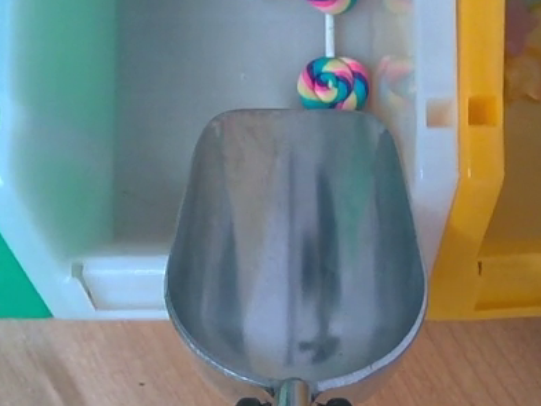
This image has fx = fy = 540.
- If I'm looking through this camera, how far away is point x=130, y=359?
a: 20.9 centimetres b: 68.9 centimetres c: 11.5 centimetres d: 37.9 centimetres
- a: 20.9 centimetres
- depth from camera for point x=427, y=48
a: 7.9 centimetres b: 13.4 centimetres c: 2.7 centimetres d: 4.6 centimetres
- b: 13.4 centimetres
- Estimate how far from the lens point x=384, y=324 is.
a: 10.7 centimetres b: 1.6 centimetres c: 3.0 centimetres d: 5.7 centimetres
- a: 10.7 centimetres
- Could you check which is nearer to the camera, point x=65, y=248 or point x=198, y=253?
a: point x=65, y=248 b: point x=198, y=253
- b: point x=198, y=253
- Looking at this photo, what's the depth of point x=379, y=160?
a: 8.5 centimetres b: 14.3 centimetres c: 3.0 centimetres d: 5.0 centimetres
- b: 14.3 centimetres
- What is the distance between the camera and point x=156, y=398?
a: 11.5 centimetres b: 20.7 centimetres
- b: 20.7 centimetres
